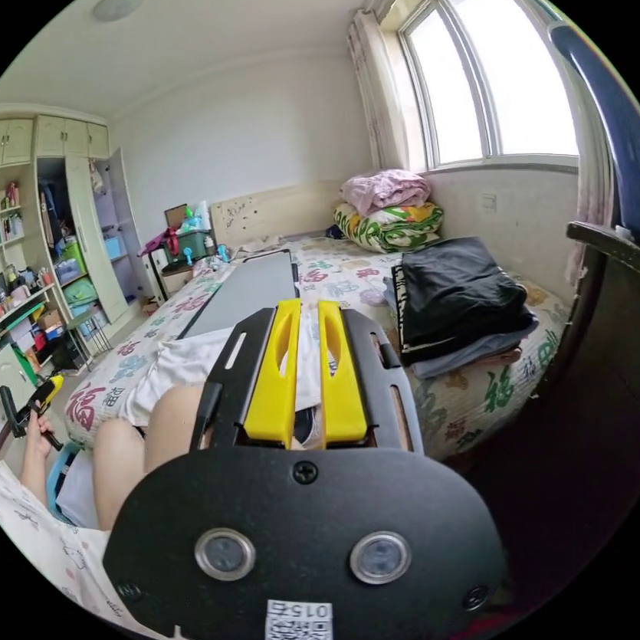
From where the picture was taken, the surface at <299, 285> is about 1299 mm away.
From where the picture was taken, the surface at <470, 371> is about 509 mm away.
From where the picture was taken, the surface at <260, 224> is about 2875 mm away.
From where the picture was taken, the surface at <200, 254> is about 2618 mm away.
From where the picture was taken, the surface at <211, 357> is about 721 mm away.
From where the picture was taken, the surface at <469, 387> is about 492 mm away.
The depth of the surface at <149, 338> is 985 mm.
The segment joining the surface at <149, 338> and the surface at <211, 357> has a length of 634 mm.
